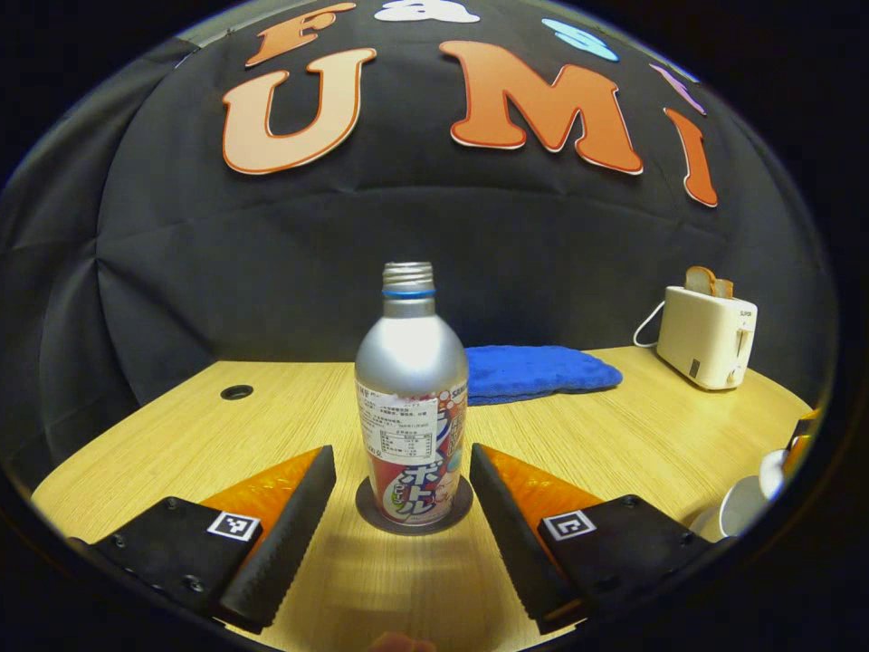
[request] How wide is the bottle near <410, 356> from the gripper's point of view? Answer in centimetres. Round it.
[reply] 5 centimetres.
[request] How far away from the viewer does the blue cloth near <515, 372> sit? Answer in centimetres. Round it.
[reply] 32 centimetres.
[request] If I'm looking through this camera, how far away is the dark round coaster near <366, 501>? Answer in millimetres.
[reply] 171 millimetres.
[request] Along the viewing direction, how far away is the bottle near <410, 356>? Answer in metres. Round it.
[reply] 0.12 metres.
